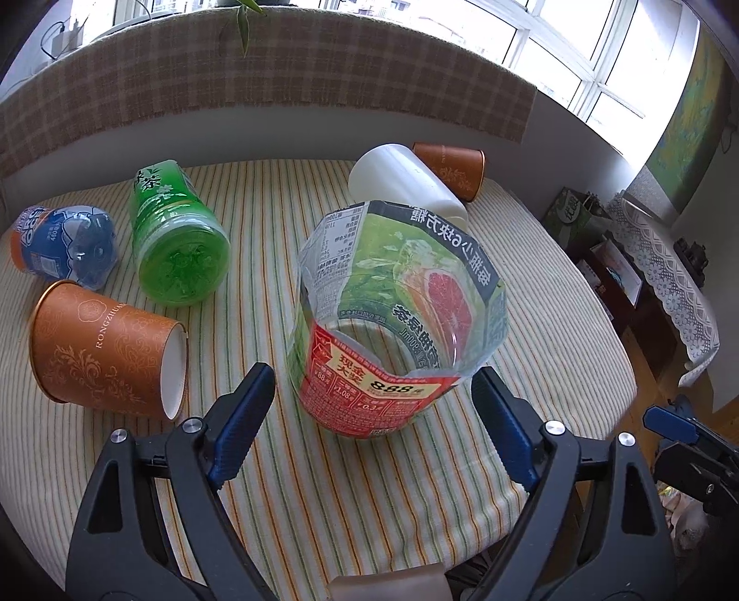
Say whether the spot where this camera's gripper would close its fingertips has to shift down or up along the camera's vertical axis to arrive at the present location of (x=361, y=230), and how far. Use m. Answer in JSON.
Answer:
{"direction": "up", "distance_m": 0.062}

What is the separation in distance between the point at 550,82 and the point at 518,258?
66.22 inches

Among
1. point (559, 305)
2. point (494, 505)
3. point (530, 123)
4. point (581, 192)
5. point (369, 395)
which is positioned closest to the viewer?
point (369, 395)

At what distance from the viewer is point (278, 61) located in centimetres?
23.7

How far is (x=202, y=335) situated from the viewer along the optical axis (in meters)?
0.158

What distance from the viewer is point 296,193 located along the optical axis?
27.2 cm

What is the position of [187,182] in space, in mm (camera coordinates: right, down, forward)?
(-144, -86, 177)

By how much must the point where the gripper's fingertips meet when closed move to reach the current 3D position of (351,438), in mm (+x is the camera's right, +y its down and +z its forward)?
(-11, 47, 16)

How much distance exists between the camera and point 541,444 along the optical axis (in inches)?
2.43

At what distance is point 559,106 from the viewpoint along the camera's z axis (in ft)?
1.262

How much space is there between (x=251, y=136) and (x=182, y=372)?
0.306m

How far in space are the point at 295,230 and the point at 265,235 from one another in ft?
0.088

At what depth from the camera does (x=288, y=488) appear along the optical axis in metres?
0.119

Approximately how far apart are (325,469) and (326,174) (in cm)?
29.2

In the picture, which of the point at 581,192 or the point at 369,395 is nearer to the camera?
the point at 369,395

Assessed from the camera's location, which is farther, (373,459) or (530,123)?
(530,123)

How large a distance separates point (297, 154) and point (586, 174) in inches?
30.48

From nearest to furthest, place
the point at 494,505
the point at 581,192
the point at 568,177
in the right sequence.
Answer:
the point at 494,505, the point at 568,177, the point at 581,192

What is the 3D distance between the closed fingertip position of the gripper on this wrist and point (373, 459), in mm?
60

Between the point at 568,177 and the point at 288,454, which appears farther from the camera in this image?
the point at 568,177

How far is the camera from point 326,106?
12.20 inches

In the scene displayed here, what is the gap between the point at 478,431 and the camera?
0.164 metres

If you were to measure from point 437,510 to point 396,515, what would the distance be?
0.082 feet

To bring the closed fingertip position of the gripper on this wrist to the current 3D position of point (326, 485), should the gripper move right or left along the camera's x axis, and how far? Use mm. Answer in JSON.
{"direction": "left", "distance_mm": 23}

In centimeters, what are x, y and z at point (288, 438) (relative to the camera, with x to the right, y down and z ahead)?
(-4.5, 8.0, 13.7)

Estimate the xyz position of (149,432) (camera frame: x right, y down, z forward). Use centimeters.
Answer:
(-12.6, 8.0, 11.0)

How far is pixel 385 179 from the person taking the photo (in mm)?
214
